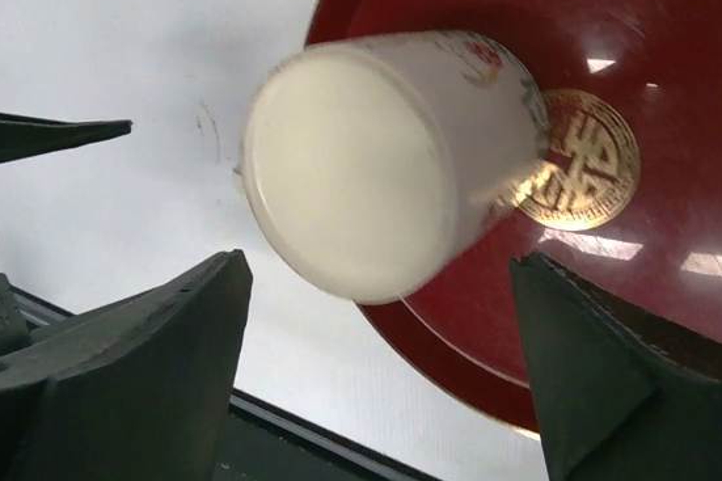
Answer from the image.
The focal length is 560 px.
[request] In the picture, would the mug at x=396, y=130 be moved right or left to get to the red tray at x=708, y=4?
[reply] Right.
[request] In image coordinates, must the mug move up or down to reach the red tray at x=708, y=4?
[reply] Up.
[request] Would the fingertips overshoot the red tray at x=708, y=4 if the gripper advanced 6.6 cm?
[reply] No.
